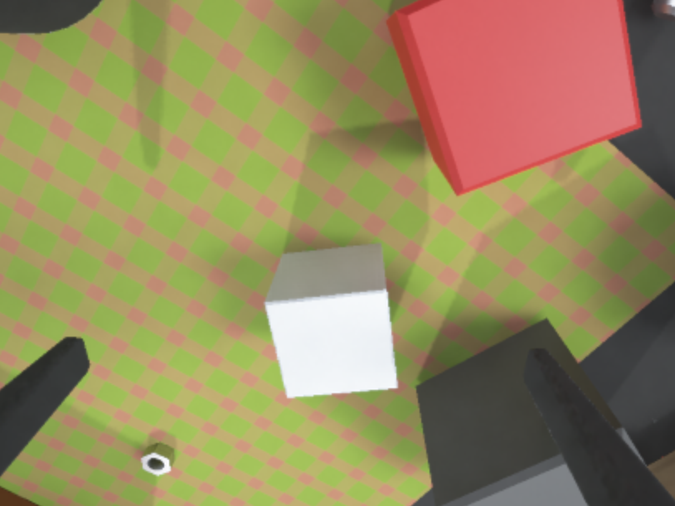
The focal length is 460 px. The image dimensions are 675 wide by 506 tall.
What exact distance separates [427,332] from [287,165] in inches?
2.61

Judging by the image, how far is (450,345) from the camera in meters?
0.14

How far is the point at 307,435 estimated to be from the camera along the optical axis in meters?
0.16

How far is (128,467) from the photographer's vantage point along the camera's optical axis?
0.561ft

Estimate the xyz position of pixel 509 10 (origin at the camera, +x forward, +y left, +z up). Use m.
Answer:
(0.074, -0.028, 0.040)

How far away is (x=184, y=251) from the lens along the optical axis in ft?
0.44

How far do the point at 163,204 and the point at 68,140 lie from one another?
0.03 metres

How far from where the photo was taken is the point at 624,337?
0.461 feet

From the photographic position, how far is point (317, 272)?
0.384 ft

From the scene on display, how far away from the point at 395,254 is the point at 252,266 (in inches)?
1.65

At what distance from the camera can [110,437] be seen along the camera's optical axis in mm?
165

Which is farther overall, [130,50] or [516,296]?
[516,296]

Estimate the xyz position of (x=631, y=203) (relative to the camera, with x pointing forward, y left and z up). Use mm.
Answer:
(122, -80, 13)

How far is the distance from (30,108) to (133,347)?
7.5 cm

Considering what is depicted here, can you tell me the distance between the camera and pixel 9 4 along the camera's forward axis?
81 millimetres

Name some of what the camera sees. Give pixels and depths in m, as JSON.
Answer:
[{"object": "cube", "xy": [332, 321], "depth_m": 0.107}, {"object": "block", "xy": [519, 62], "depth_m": 0.077}, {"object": "nut", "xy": [158, 458], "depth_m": 0.168}]
